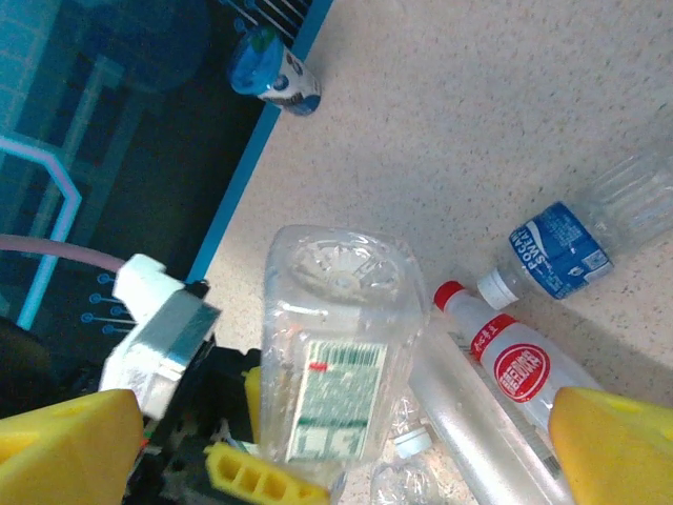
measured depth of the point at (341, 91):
0.568 meters
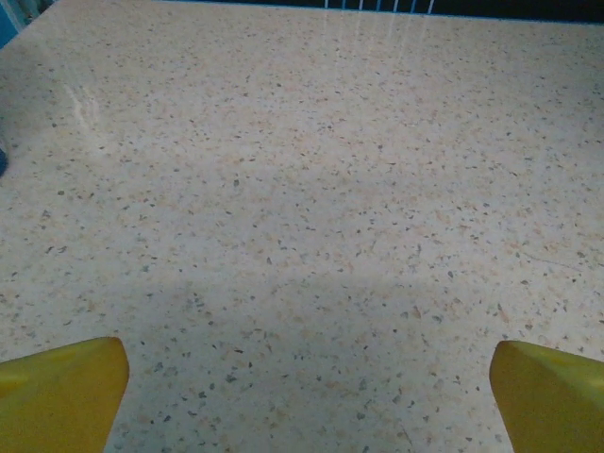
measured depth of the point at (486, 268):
0.182 meters
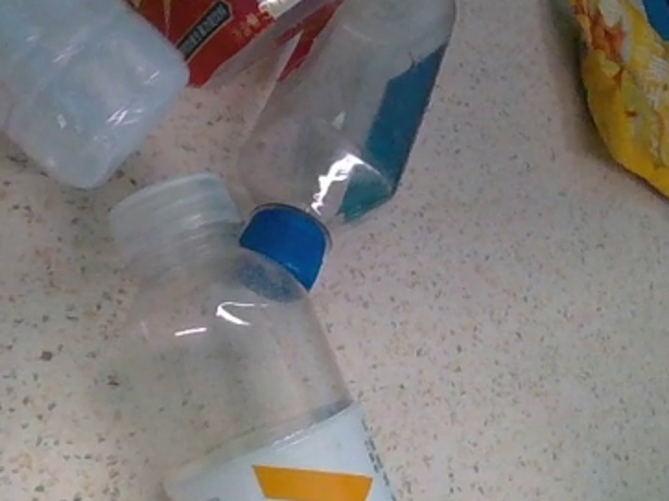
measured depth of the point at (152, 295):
0.213 meters
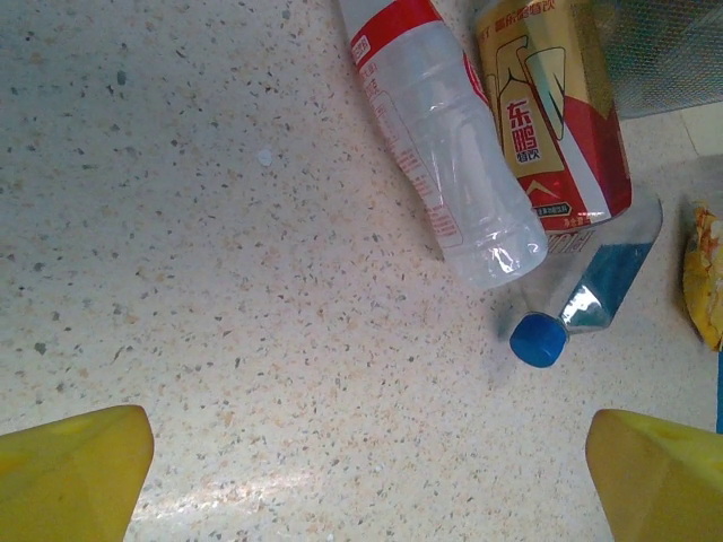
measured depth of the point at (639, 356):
0.430 meters
